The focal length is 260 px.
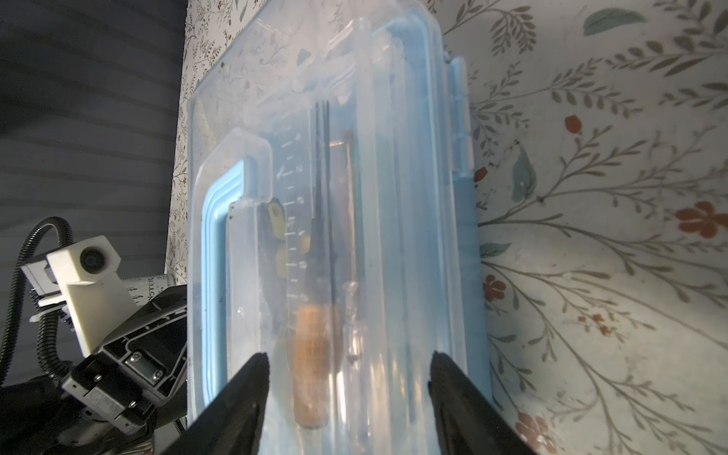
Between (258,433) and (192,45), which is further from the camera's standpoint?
(192,45)

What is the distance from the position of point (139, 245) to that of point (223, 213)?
65.7 centimetres

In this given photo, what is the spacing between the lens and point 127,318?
0.701 feet

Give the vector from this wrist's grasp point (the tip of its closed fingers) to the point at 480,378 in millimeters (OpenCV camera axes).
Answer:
(79, 38, 59)

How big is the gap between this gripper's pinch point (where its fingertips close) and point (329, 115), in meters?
0.091

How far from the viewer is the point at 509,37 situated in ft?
0.516

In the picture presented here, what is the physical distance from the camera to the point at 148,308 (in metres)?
0.224

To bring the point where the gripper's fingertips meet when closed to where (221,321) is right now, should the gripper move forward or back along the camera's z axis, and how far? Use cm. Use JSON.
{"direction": "forward", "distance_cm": 5.2}

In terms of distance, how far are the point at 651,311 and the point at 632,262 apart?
0.021m

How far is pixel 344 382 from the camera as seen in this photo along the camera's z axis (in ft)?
0.345

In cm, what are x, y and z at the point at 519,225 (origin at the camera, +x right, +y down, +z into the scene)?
(10.0, 0.2, 15.1)

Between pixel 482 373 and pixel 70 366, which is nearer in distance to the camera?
pixel 482 373

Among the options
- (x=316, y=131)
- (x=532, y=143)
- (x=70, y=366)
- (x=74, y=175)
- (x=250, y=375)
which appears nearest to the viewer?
(x=250, y=375)

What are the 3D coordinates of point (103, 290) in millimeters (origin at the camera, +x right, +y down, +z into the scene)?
(-213, 55, 218)

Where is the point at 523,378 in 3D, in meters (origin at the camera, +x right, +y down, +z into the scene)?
(0.100, 0.086, 0.148)

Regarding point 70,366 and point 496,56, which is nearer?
point 496,56

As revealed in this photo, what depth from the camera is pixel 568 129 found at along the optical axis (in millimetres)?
138

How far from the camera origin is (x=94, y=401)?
0.615 ft

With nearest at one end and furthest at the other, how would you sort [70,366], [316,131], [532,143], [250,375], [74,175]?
1. [250,375]
2. [316,131]
3. [532,143]
4. [70,366]
5. [74,175]

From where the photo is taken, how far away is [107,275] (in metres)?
0.222

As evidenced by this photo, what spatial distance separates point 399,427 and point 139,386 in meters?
0.215

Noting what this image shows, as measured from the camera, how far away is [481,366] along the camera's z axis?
155 millimetres

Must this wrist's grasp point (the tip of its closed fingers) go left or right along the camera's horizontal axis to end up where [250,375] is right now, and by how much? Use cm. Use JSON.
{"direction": "left", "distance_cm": 3.1}

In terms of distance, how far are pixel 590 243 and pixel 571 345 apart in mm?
52

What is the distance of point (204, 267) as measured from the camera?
0.147m

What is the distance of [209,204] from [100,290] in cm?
16.5

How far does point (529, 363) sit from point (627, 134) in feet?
0.402
